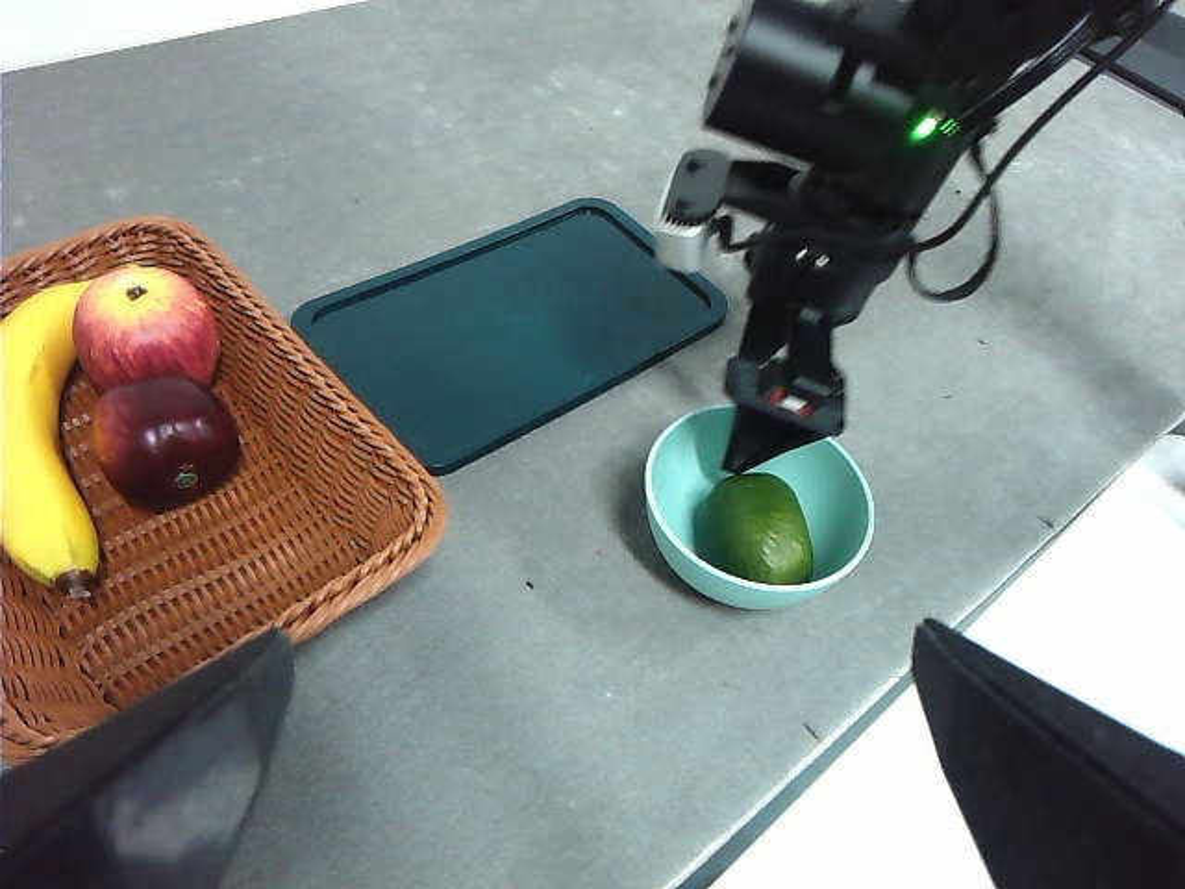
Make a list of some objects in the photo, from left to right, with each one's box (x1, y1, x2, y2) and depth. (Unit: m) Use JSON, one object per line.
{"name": "brown wicker basket", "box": [0, 217, 446, 761], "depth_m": 0.445}
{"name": "yellow banana", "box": [0, 282, 98, 596], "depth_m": 0.377}
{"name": "dark red apple", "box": [72, 265, 220, 391], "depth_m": 0.427}
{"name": "dark red apple", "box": [93, 376, 241, 511], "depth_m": 0.402}
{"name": "dark green tray", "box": [293, 198, 726, 474], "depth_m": 0.541}
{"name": "turquoise bowl", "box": [644, 406, 874, 609], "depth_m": 0.476}
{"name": "green avocado", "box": [696, 472, 813, 585], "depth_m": 0.439}

